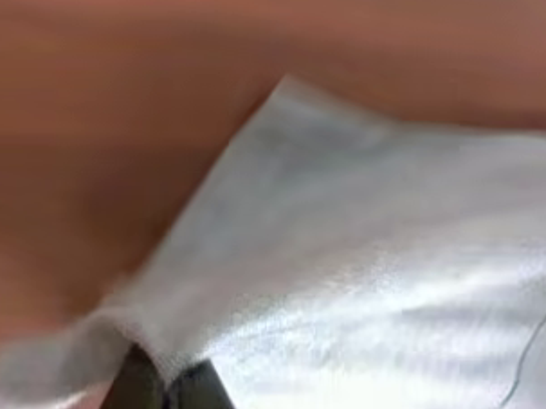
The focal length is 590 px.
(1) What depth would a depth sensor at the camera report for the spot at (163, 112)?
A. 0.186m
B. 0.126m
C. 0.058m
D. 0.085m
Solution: A. 0.186m
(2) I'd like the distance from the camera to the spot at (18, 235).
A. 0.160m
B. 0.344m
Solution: A. 0.160m
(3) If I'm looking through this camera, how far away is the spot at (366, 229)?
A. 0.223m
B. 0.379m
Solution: A. 0.223m
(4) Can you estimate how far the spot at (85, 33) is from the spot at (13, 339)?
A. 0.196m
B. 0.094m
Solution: B. 0.094m
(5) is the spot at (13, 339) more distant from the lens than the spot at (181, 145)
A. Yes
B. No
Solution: B. No
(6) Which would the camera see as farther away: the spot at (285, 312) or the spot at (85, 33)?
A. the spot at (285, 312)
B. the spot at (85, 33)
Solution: A. the spot at (285, 312)
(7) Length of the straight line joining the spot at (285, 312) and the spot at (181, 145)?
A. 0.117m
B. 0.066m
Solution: B. 0.066m
